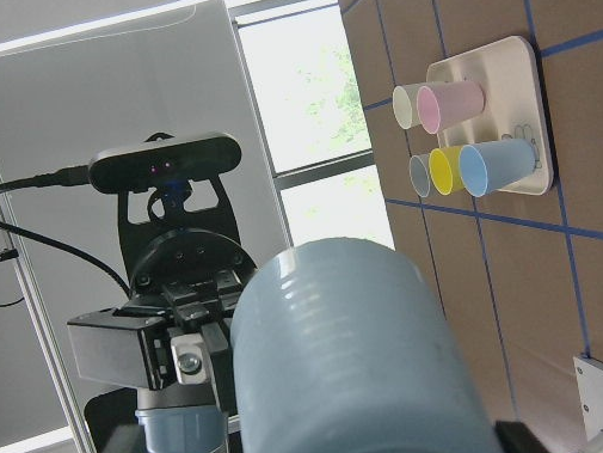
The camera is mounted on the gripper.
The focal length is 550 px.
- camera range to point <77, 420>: 148.9 cm
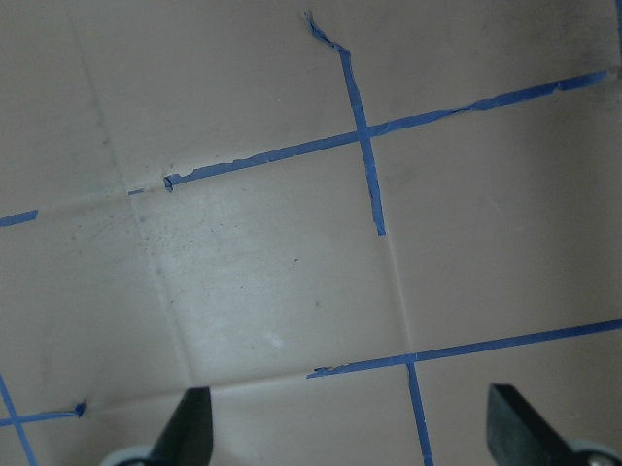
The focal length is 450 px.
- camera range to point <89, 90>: 44.8 cm
